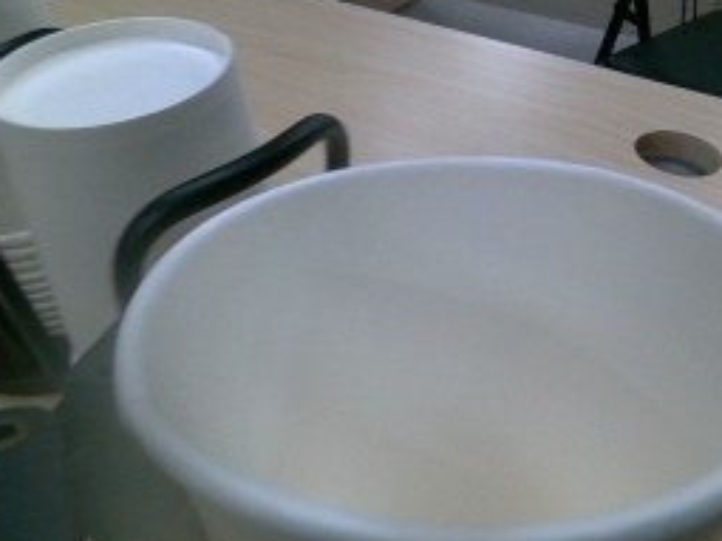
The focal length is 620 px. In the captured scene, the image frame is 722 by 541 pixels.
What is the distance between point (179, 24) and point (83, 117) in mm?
43

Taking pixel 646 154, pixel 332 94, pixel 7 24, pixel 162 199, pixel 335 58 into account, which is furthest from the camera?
pixel 335 58

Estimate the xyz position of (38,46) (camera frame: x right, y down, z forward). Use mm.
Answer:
(-76, -53, 146)

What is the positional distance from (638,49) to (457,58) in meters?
0.682

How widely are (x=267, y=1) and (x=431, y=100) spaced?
22.7cm

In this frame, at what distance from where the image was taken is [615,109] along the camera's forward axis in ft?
1.295

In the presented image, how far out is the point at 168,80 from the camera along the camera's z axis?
0.134 m

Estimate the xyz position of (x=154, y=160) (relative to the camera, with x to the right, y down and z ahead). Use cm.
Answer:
(-4.2, -2.3, 12.8)

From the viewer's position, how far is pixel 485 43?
47.0 cm

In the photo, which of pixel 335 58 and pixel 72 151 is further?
pixel 335 58

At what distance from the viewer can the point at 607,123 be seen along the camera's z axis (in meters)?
0.382

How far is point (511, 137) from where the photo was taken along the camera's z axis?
1.226ft

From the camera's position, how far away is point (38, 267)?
22.7cm

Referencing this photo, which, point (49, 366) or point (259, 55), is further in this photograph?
point (259, 55)

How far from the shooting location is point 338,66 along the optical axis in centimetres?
44.9

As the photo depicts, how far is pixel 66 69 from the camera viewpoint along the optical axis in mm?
139

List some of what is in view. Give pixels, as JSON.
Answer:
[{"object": "cup", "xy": [474, 349]}]
